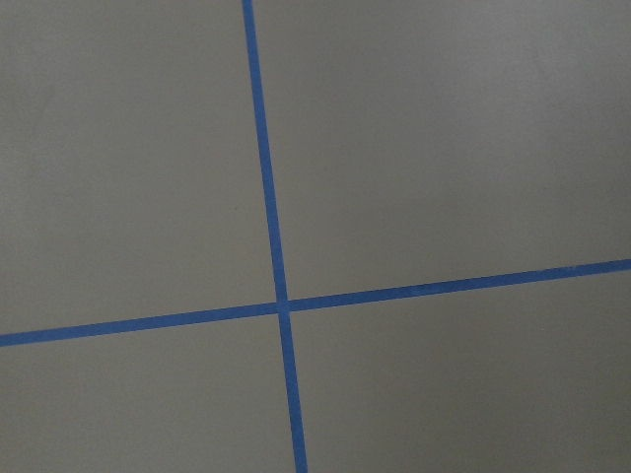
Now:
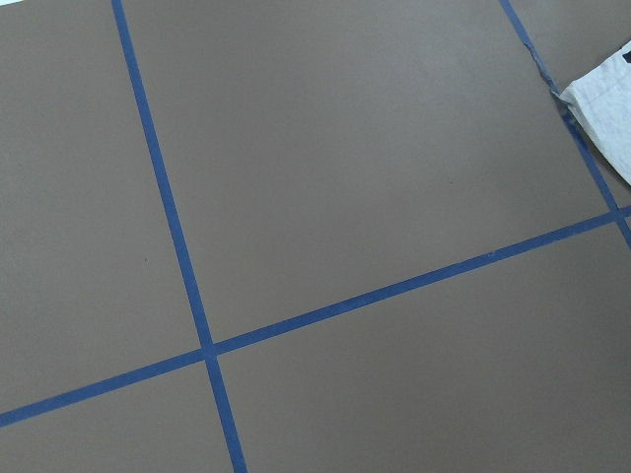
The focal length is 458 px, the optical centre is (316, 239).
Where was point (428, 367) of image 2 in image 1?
[487, 364]
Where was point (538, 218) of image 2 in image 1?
[629, 241]
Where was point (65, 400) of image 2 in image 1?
[146, 324]
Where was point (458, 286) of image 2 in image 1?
[533, 293]
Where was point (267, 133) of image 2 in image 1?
[373, 103]
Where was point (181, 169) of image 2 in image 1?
[283, 126]
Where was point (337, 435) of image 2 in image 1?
[389, 408]
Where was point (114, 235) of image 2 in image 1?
[211, 178]
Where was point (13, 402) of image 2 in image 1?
[100, 316]
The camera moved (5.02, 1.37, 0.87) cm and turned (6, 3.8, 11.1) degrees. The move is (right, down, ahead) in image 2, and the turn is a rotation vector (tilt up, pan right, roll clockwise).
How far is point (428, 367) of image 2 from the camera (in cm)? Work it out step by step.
Match in image 1: (487, 364)
Lens distortion: small
With the camera's turn undone = (487, 364) rotated by (-6, -3.8, -11.1) degrees = (483, 380)
Disparity in x = 483 - 428 = 55 px
Pixels from centre = 483 - 316 = 167 px
Depth = (focal length × move right - pixels from centre × move ahead) / disparity = (458 × 5.02 - 167 × 0.87) / 55 = (2299.16 - 145.29) / 55 = 2153.87 / 55 = 39.2 cm
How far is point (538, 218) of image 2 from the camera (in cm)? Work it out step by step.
Match in image 1: (629, 241)
Lens distortion: small
With the camera's turn undone = (629, 241) rotated by (-6, -3.8, -11.1) degrees = (586, 233)
Disparity in x = 586 - 538 = 48 px
Pixels from centre = 586 - 316 = 270 px
Depth = (focal length × move right - pixels from centre × move ahead) / disparity = (458 × 5.02 - 270 × 0.87) / 48 = (2299.16 - 234.9) / 48 = 2064.26 / 48 = 43.0 cm
